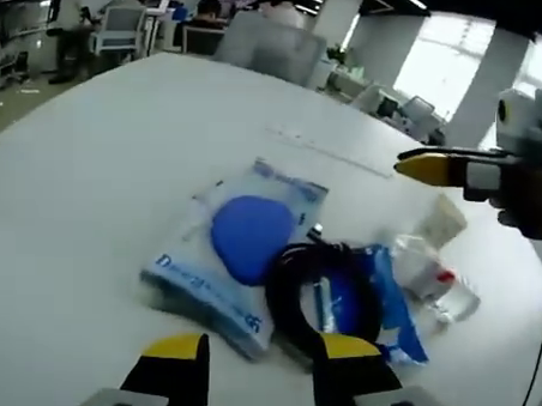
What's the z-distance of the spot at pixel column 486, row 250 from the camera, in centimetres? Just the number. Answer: 43.6
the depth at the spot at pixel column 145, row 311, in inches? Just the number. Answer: 10.3
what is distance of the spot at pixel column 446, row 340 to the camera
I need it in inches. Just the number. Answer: 9.9
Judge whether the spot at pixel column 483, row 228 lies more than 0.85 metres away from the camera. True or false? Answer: false
